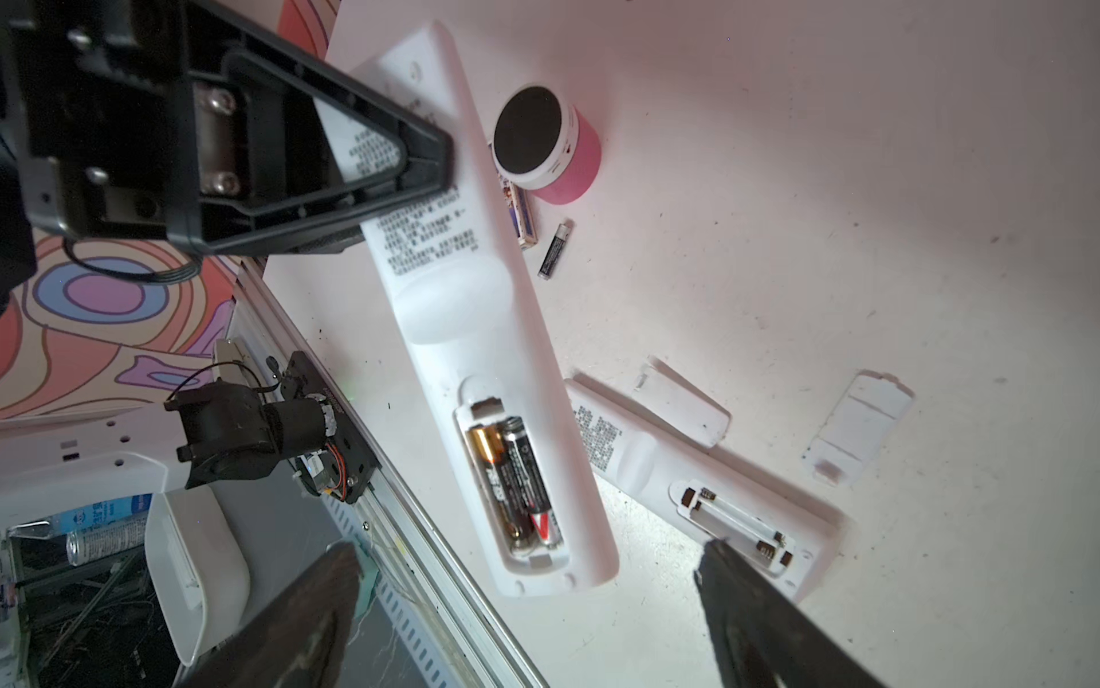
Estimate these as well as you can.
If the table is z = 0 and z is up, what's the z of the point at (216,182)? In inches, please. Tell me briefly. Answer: Its height is 9.0 inches.
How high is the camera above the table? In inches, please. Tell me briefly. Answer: The camera is at 10.9 inches.
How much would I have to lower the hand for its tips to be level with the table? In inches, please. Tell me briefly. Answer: The tips are 7.8 inches up.
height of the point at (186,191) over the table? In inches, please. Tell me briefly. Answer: It's 9.2 inches up.
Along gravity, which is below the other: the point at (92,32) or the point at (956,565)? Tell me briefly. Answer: The point at (956,565) is lower.
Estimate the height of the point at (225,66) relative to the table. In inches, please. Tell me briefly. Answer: It's 9.0 inches up.
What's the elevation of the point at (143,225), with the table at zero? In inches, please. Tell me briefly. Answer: It's 9.4 inches up.
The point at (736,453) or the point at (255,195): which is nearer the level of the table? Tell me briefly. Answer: The point at (736,453) is lower.
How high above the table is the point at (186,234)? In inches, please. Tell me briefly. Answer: Its height is 9.1 inches.
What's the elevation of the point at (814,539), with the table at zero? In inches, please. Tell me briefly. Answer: Its height is 0.8 inches.
